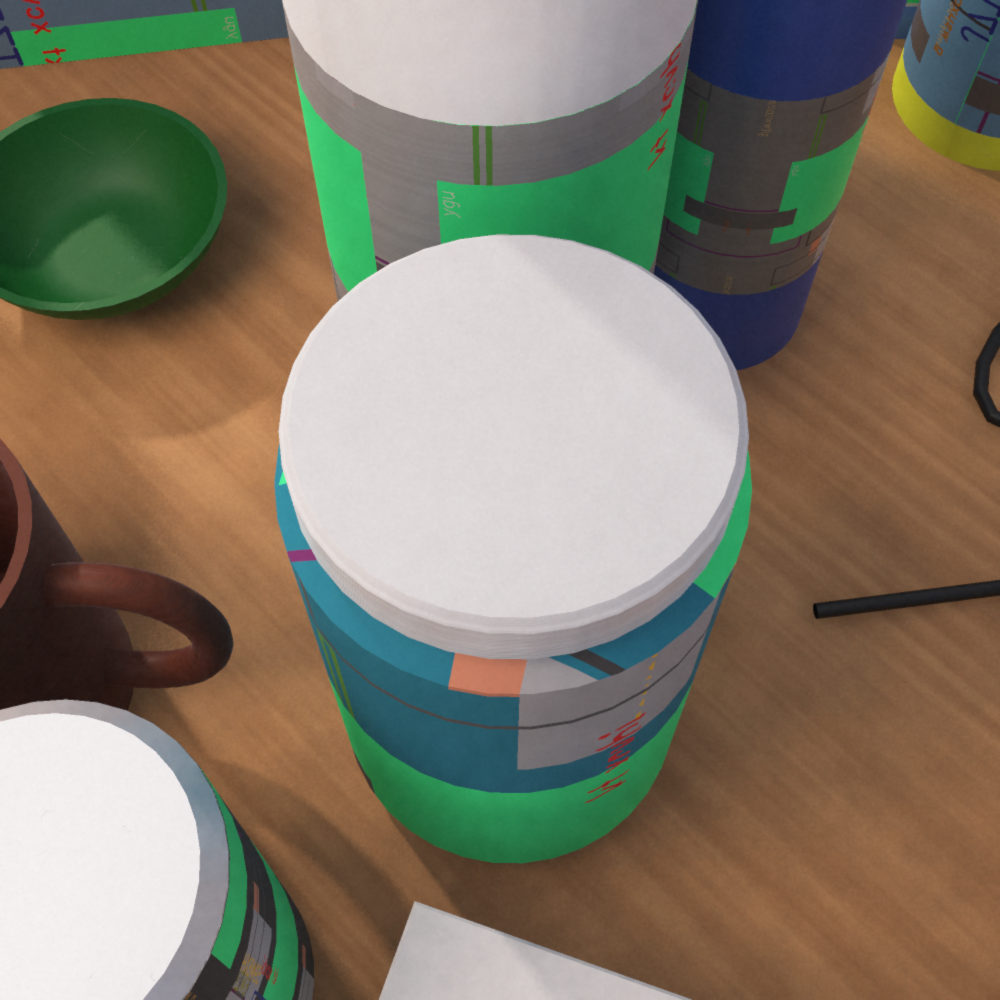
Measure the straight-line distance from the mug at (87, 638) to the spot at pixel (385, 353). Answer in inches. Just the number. 5.4
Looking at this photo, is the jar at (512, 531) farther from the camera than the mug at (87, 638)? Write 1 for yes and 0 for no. 0
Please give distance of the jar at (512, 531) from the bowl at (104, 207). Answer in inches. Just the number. 11.1
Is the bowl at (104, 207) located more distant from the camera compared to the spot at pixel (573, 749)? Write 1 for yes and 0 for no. 1
